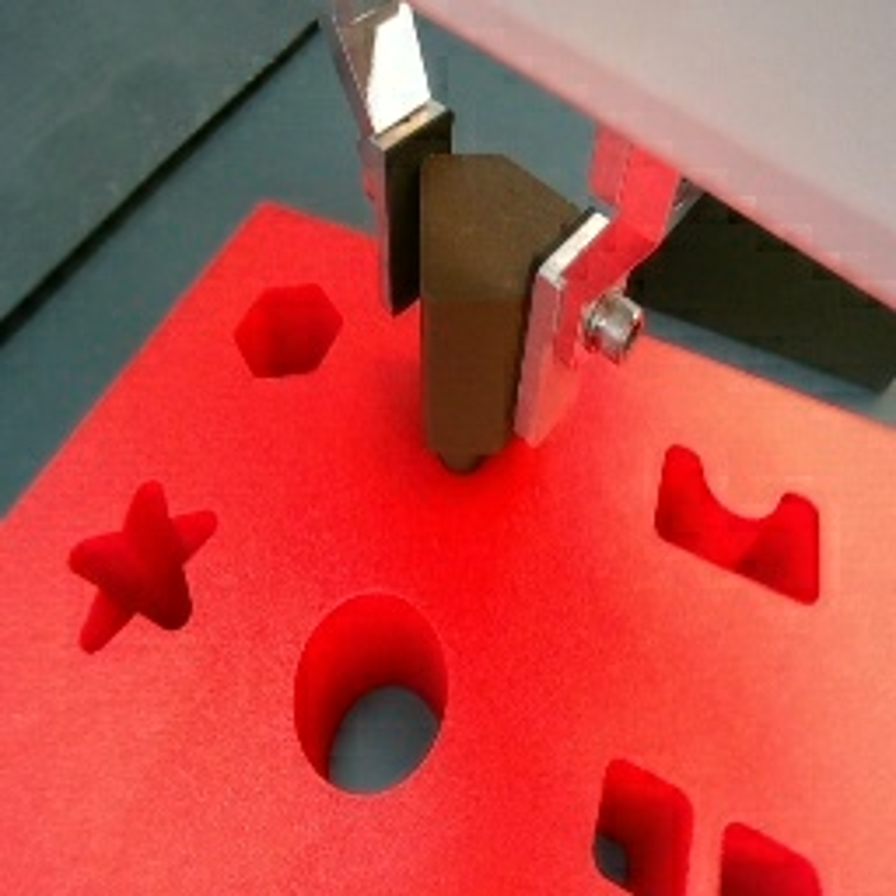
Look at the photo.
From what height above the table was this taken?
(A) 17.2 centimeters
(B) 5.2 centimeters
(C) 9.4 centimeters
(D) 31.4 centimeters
(A) 17.2 centimeters
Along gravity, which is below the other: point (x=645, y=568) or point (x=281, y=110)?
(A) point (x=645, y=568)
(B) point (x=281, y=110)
(B) point (x=281, y=110)
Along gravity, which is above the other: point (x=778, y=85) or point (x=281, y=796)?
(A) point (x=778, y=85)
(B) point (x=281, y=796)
(A) point (x=778, y=85)
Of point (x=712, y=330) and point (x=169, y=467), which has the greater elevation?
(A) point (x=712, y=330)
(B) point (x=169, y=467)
(B) point (x=169, y=467)
